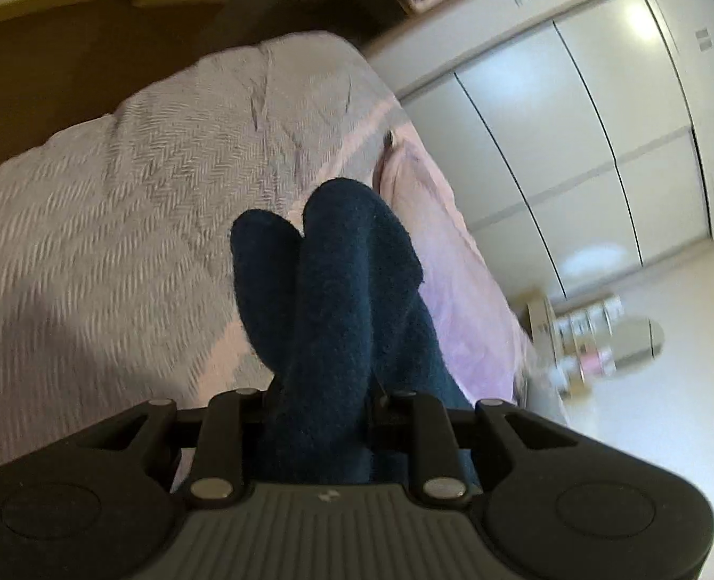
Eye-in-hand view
| the dark blue garment seen at column 330, row 311 distance from viewpoint | 10.7cm |
| closest between pixel column 15, row 123 and the bed seen at column 112, row 216 | The bed seen at column 112, row 216 |
| estimated 3D distance, pixel column 575, row 556 to the bed seen at column 112, row 216 | 35.9cm |
| pixel column 649, row 336/pixel column 628, row 37 closer to camera | Pixel column 628, row 37 |
| dist the dark blue garment seen at column 330, row 311 to pixel column 649, row 336 | 253.0cm |
